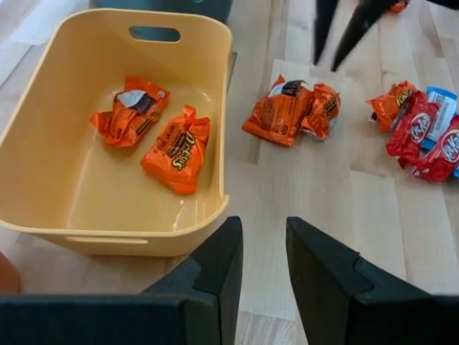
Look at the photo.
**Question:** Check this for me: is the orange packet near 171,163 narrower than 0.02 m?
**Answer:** no

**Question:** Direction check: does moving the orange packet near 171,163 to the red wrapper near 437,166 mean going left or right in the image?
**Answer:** right

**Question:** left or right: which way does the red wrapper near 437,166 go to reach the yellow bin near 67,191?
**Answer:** left

